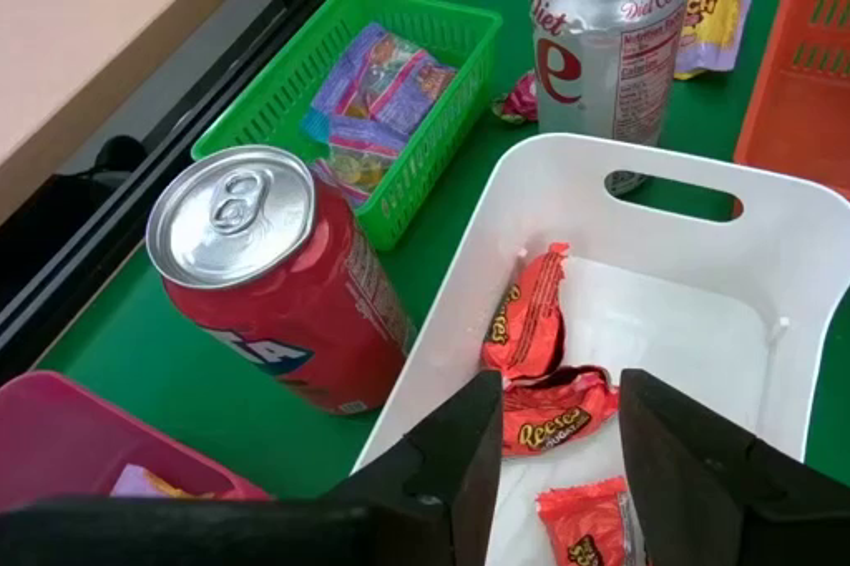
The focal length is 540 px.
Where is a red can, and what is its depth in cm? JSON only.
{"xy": [261, 254], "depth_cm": 15.9}
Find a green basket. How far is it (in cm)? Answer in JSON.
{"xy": [452, 30], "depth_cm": 31.8}
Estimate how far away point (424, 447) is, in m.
0.07
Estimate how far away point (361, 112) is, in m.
0.32
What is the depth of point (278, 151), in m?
0.17
